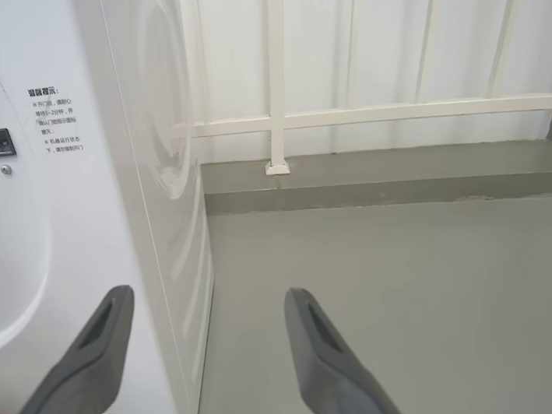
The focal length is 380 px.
The estimated depth of the white railing at (402, 111) from the camera is 1.126 m.
The estimated depth of the point at (423, 233) from the camera is 0.999 m.
The estimated depth of the point at (65, 180) from the camera is 0.267 m.
The estimated depth of the point at (76, 244) from the camera is 0.295 m.
